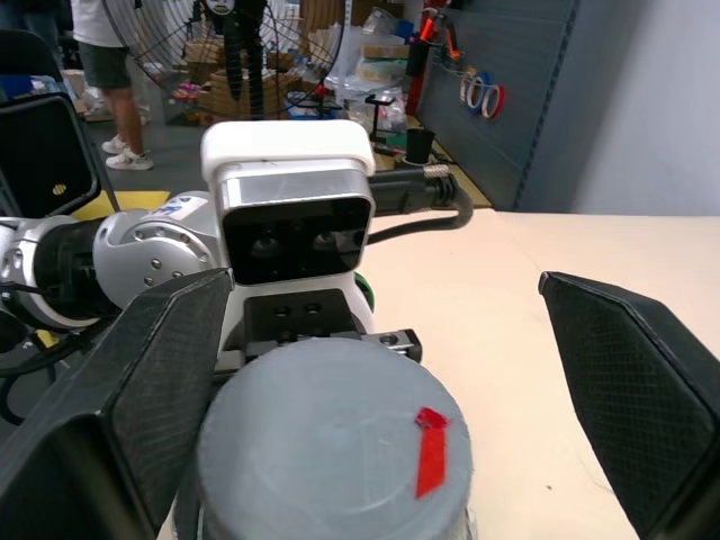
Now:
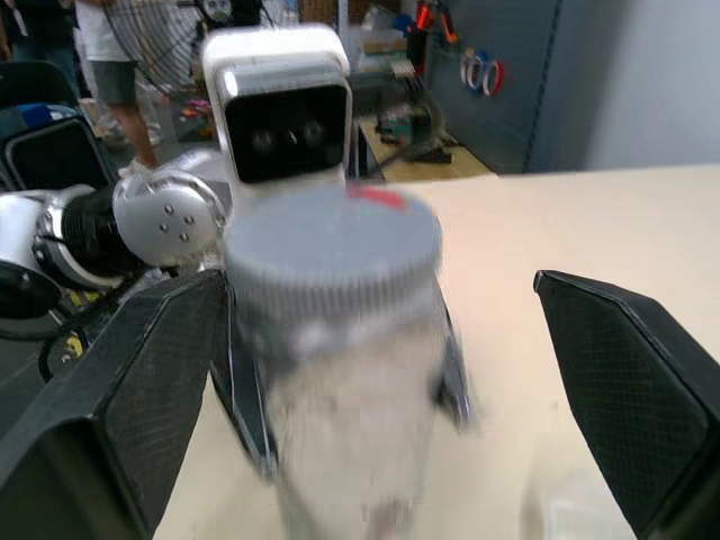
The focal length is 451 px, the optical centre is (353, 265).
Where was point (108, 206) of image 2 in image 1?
[88, 249]
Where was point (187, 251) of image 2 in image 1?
hidden
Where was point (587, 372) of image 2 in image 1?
on the gripper
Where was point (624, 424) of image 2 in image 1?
on the gripper
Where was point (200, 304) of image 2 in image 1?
on the gripper
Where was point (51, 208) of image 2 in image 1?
[22, 243]
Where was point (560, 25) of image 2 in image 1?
[566, 58]
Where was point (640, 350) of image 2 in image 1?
on the gripper
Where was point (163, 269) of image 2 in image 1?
hidden
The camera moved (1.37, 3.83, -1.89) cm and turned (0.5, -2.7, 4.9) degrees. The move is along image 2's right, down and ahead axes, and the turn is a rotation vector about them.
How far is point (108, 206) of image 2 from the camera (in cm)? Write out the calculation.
Match in image 1: (88, 249)
Lens distortion: small
Without the rotation = (88, 249) rotated by (-0.5, 2.7, -4.9) degrees = (116, 275)
Shift in y = 275 - 206 = 69 px
Pixels from centre = 275 - 265 = 10 px
Depth = (focal length * move down - pixels from centre * move ahead) / shift = (451 * 3.83 - 10 * (-1.89)) / 69 = (1727.33 - (-18.9)) / 69 = 1746.23 / 69 = 25.3 cm
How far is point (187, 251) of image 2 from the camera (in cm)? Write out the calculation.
Match in image 1: hidden, so can't triangulate
Depth by eye: about 25.3 cm
